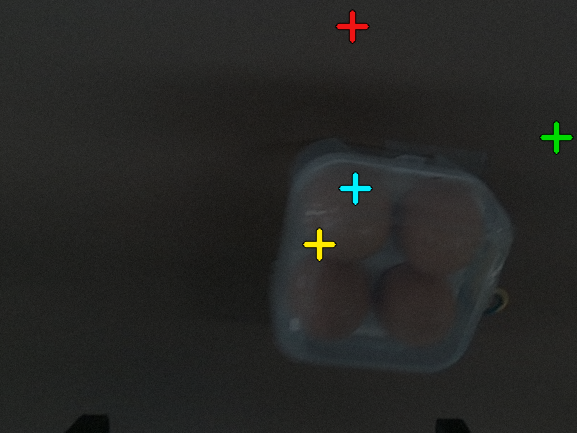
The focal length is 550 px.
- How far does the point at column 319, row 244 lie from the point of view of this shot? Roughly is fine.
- About 0.26 metres.
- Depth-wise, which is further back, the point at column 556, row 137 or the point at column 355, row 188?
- The point at column 556, row 137.
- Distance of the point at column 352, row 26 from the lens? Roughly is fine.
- About 0.26 metres.
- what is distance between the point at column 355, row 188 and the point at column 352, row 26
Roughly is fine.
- About 0.08 metres.
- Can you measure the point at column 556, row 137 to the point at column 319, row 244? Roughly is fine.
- About 0.15 metres.
